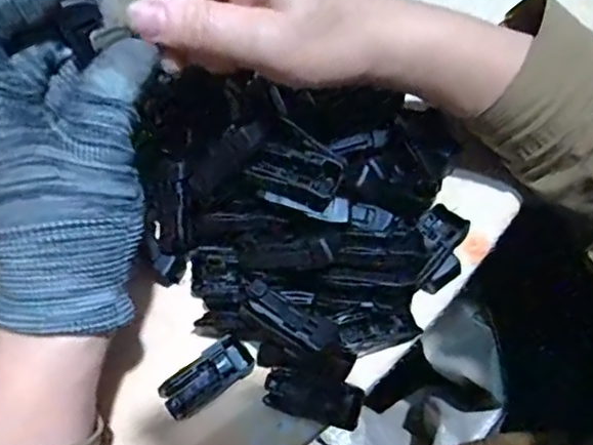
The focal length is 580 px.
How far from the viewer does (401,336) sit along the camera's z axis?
0.28m

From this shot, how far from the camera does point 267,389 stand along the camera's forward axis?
0.945ft

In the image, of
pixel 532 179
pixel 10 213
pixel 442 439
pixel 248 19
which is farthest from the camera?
pixel 442 439

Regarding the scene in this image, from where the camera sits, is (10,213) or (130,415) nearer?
(10,213)

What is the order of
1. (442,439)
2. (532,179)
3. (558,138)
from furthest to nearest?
(442,439)
(532,179)
(558,138)

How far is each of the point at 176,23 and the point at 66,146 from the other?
0.06m

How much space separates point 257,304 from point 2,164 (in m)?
0.12

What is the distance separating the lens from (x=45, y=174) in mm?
195

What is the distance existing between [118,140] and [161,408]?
0.14 meters

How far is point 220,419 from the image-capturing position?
0.938 ft

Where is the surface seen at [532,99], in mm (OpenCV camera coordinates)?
(111, -57, 270)

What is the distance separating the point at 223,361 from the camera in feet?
0.97

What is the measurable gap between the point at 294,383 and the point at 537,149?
0.544 feet

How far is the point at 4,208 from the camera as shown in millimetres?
195

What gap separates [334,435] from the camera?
1.717 ft

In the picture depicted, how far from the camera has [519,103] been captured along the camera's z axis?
0.881 ft

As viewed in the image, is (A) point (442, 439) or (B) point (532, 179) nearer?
(B) point (532, 179)

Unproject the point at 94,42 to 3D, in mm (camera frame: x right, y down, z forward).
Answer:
(-75, -67, 220)

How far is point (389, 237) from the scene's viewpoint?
27.6 centimetres

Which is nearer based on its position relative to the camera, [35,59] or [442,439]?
[35,59]

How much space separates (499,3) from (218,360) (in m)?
0.28

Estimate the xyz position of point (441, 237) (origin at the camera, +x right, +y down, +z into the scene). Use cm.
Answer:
(7.3, 0.7, 28.8)

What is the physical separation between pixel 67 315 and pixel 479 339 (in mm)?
442
